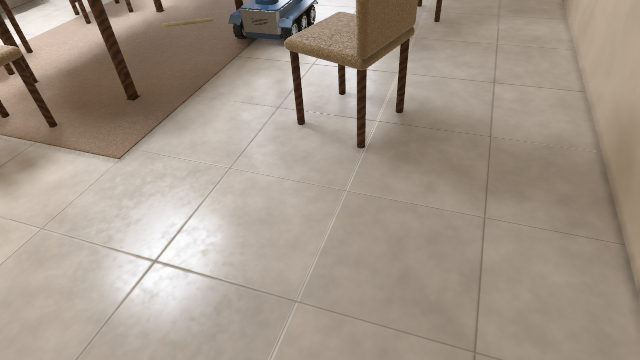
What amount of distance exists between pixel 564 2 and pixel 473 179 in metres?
2.568

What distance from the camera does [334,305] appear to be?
1409 millimetres

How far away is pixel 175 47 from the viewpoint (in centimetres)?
320.4

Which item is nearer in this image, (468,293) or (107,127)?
(468,293)

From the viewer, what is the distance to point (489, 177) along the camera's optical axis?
1.862m

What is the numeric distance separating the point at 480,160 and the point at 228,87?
1.630 meters

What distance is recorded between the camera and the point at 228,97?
8.430 ft

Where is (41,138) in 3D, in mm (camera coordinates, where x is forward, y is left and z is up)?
(2308, 1580, 235)

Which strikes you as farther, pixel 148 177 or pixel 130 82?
pixel 130 82

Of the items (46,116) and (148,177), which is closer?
(148,177)

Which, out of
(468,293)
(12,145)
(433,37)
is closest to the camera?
(468,293)

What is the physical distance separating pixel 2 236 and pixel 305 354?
4.716ft

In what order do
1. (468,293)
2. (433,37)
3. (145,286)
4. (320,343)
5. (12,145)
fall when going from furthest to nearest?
1. (433,37)
2. (12,145)
3. (145,286)
4. (468,293)
5. (320,343)

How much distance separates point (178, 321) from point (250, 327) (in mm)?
255

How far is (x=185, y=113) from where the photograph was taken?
2.450 meters

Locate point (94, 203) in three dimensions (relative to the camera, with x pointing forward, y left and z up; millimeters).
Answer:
(1882, 1043, -109)

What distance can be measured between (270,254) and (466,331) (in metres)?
0.750

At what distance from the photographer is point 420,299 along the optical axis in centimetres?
140.8

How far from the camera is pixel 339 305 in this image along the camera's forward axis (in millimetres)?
1408

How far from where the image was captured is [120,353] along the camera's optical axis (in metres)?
1.321

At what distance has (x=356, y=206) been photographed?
1769mm

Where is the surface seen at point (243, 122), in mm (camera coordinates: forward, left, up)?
(2337, 439, 330)

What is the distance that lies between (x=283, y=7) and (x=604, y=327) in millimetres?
2727
